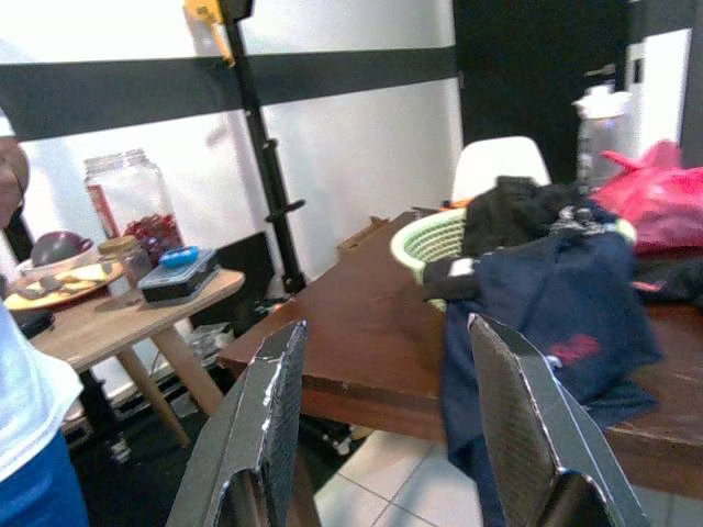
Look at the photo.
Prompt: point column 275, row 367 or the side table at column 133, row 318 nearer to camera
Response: Point column 275, row 367.

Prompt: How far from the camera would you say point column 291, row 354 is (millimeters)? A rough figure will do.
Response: 93mm.

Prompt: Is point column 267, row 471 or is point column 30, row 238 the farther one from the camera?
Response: Point column 30, row 238.

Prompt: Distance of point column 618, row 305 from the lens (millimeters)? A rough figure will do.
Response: 409mm.

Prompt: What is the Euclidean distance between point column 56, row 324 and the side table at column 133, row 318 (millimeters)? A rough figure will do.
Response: 171mm.

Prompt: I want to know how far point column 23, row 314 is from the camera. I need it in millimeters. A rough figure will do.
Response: 780mm.

